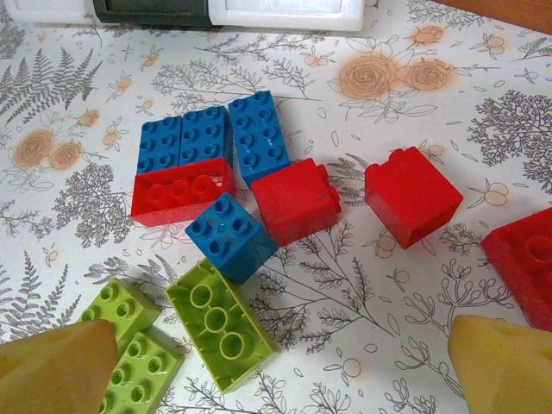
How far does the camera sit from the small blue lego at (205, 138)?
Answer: 23.1 centimetres
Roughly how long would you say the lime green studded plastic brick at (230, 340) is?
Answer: 6.5 centimetres
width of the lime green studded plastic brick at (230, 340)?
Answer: 3.3 centimetres
